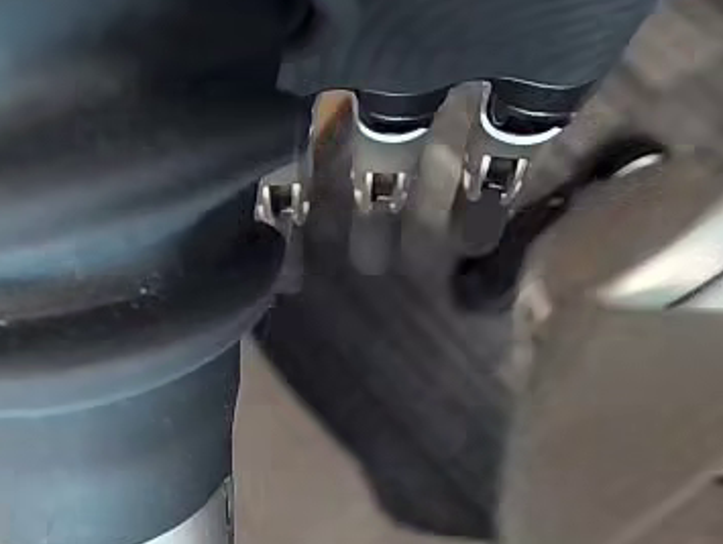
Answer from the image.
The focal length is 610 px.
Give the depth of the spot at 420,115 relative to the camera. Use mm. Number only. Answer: 142
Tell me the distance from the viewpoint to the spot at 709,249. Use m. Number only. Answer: 0.219
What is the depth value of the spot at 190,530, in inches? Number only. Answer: 2.9
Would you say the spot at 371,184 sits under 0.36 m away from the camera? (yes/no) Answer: yes
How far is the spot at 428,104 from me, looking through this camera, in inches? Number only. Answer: 5.3
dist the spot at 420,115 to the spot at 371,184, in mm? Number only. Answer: 27
